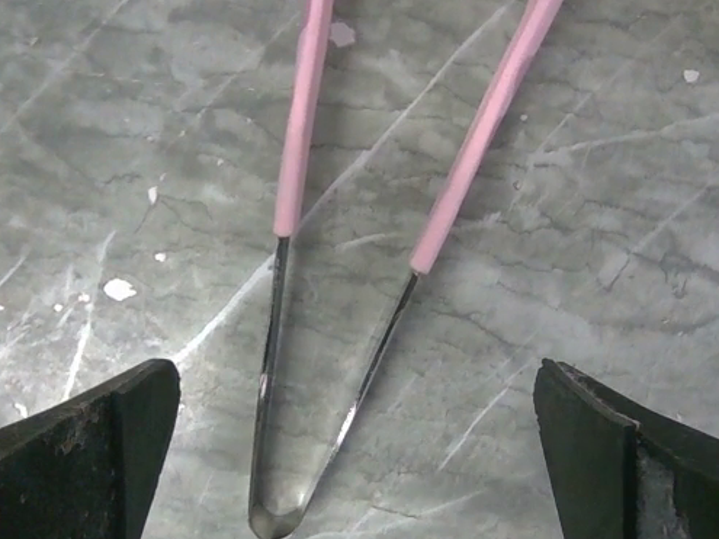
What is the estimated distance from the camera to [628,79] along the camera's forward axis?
0.17 metres

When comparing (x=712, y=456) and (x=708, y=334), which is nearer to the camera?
(x=712, y=456)

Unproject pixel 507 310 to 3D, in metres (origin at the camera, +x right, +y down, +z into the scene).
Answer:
(0.043, 0.012, 0.180)

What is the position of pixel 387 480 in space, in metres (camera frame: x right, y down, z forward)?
(0.008, 0.062, 0.184)

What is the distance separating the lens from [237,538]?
186mm

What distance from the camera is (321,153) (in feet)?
0.58

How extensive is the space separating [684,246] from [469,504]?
98 millimetres

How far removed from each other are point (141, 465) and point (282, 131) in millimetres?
95

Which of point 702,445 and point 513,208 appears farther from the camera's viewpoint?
point 513,208

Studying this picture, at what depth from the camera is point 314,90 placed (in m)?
0.17

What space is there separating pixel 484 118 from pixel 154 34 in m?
0.09

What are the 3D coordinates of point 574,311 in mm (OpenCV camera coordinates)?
(62, 12, 180)

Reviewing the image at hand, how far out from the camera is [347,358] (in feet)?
0.60

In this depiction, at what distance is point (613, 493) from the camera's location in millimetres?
97

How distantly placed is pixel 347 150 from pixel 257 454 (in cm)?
9.1

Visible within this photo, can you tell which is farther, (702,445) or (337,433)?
(337,433)

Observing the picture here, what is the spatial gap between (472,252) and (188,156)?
8.4 centimetres

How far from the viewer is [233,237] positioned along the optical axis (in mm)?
180

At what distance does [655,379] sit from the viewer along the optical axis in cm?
18.1

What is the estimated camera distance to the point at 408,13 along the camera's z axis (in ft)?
0.57

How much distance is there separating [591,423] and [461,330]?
0.249ft
